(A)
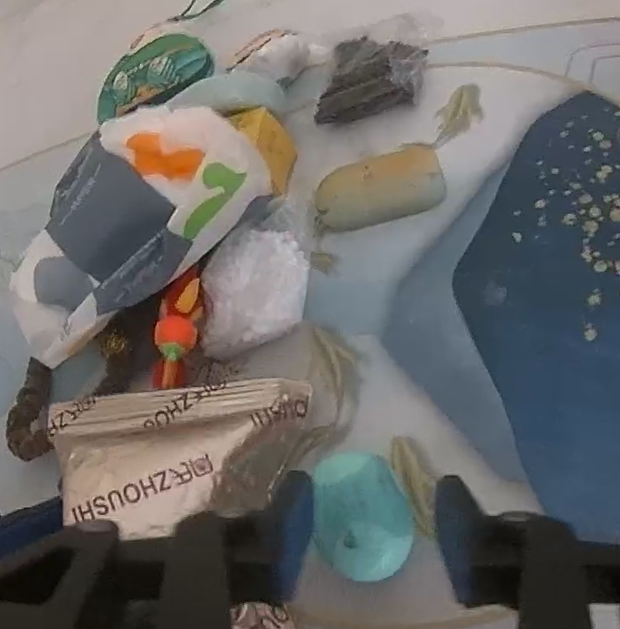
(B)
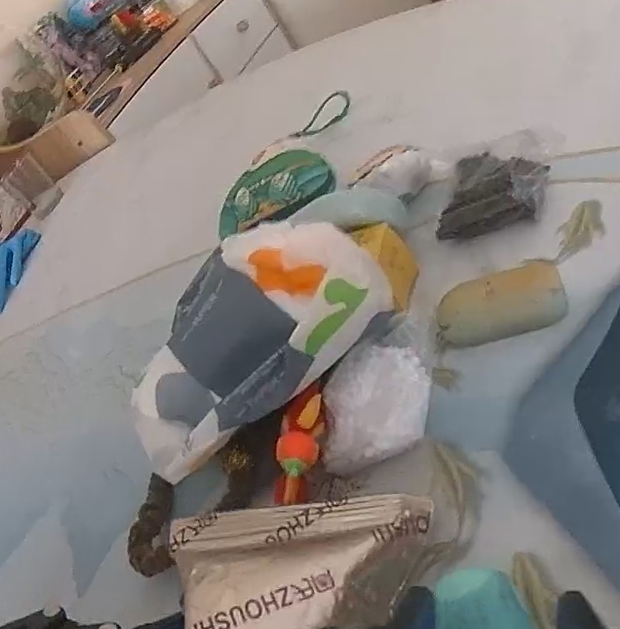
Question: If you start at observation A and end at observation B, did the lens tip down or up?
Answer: Up

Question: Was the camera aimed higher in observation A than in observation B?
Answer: No

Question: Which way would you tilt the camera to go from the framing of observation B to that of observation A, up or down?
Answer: Down

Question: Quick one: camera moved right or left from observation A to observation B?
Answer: Left

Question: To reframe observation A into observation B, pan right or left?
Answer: Left

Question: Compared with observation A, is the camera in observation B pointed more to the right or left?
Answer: Left

